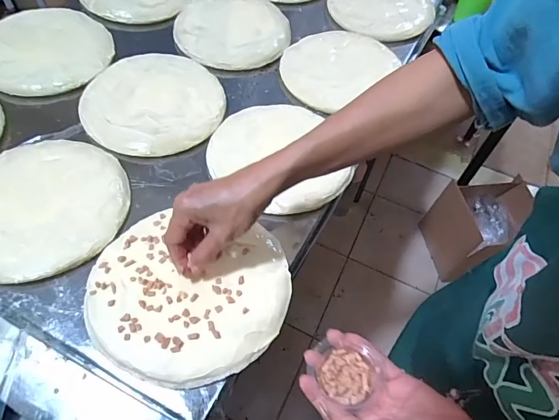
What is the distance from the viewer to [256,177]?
35.5 cm

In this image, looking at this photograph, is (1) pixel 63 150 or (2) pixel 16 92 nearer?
(1) pixel 63 150

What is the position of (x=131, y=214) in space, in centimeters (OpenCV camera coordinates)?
(-18.3, 0.6, 48.2)

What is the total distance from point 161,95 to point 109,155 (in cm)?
13.2

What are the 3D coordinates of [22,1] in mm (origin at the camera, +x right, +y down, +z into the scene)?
(-1275, -1032, 1933)

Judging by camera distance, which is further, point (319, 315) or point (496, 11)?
point (319, 315)

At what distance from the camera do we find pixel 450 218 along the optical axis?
1.294m

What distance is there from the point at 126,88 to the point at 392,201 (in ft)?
3.268

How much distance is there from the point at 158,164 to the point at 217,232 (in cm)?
21.8

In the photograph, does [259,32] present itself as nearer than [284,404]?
Yes

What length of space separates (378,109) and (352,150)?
0.138 feet

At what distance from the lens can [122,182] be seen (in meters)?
0.497

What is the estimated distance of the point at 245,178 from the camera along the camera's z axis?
36.1cm

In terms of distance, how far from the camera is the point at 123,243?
441 mm

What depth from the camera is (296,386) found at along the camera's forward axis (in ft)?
3.574

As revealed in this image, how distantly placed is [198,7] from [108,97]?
0.869 ft

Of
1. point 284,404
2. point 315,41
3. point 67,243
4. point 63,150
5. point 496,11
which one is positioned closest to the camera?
point 496,11

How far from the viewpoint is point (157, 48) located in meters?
0.651

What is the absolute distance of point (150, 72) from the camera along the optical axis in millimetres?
614

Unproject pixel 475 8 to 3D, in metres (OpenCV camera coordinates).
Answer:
(0.435, -0.447, 0.866)

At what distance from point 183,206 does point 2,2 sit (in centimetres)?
222.6

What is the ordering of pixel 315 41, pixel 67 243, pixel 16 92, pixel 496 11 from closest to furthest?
1. pixel 496 11
2. pixel 67 243
3. pixel 16 92
4. pixel 315 41

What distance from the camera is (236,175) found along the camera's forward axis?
36.8cm
